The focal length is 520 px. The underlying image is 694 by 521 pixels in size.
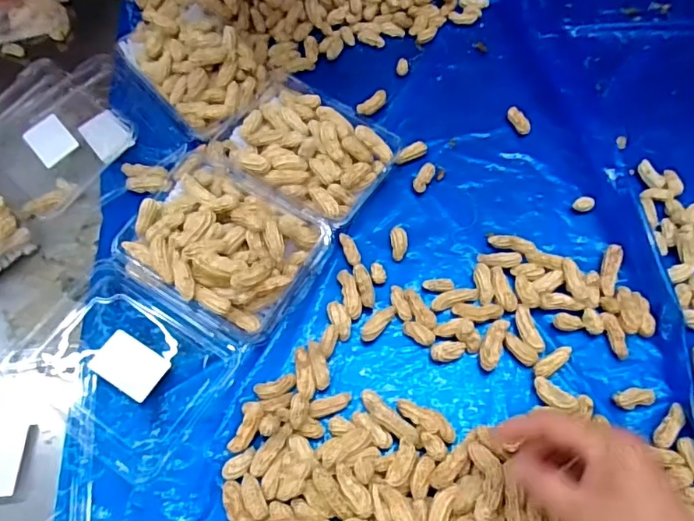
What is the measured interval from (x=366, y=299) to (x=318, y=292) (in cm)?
4.9

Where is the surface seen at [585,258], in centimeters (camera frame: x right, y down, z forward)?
(23.9, -0.2, 52.6)

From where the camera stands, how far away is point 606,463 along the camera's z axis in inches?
11.74

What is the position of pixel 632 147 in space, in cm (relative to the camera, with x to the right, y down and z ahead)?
(32.3, -12.7, 59.1)

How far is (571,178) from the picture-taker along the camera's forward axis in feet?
1.868

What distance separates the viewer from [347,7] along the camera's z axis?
664 millimetres

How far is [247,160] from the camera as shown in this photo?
0.512 metres

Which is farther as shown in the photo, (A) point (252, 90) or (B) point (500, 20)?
(B) point (500, 20)

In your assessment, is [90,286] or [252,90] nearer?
[90,286]

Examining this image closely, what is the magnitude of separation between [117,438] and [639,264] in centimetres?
49.3

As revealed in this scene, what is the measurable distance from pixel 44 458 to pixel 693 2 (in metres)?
0.908

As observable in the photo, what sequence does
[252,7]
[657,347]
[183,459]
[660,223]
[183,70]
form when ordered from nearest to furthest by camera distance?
[183,459] < [657,347] < [660,223] < [183,70] < [252,7]

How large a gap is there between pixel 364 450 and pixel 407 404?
5.3 centimetres

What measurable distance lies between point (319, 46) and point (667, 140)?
0.421m

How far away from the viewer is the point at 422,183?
555 mm

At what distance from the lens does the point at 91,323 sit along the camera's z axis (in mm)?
474

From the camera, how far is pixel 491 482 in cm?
38.7

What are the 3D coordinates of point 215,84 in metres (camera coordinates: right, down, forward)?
(-0.145, -0.194, 0.578)

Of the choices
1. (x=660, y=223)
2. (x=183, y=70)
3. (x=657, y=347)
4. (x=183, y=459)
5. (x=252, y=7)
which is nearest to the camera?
(x=183, y=459)

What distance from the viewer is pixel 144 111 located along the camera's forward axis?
59.3 cm

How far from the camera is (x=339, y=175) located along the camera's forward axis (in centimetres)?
51.8

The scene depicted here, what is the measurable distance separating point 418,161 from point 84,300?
366 millimetres

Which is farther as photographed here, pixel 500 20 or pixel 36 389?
pixel 500 20
